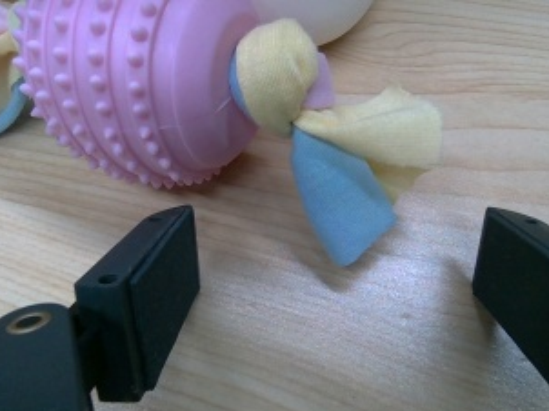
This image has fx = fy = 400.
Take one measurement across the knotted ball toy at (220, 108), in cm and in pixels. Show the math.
Physical span ≈ 11.7 cm
Endpoints: (0, 35), (418, 174)
Span in pixels = sqrt((418 - 0)^2 + (174 - 35)^2) = 441 px
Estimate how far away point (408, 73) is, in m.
0.139
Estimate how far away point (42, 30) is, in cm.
7.5
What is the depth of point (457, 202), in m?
0.114
